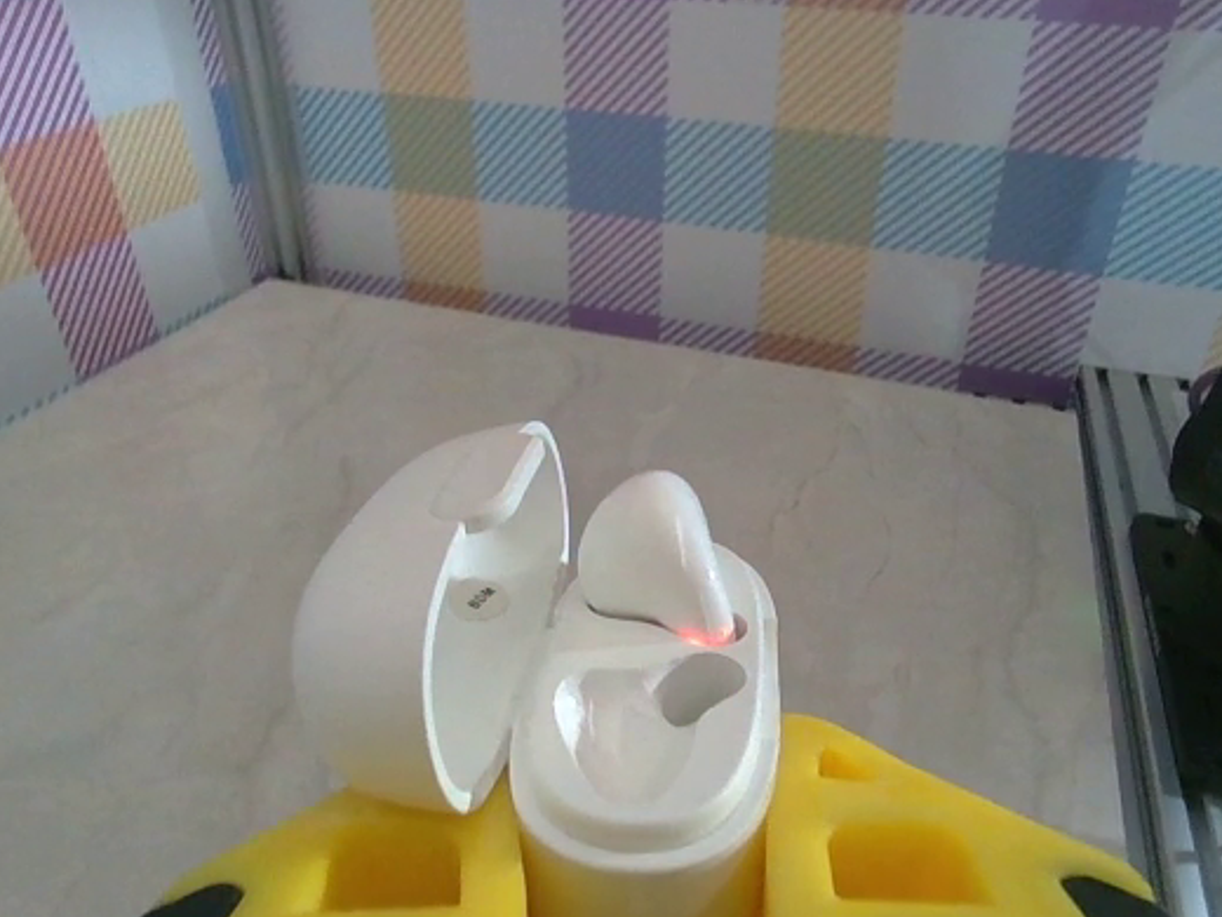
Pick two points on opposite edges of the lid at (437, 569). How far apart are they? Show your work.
True size ≈ 3.1 cm
Edge pixels: (369, 790), (480, 433)
Size in pixels = √((480 - 369)² + (790 - 433)²) = 374 px
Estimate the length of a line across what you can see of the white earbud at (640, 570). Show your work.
True size ≈ 1.3 cm
Edge pixels: (581, 587), (712, 550)
Size in pixels = √((712 - 581)² + (587 - 550)²) = 136 px
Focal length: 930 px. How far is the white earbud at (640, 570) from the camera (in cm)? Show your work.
Depth = focal length × true size / size in pixels = 930 × 1.3 / 136 = 8.9 cm
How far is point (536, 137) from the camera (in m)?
0.793
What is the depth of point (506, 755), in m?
0.073
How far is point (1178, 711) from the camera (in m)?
0.424
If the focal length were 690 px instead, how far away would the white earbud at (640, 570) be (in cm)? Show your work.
Depth = focal length × true size / size in pixels = 690 × 1.3 / 136 = 6.6 cm
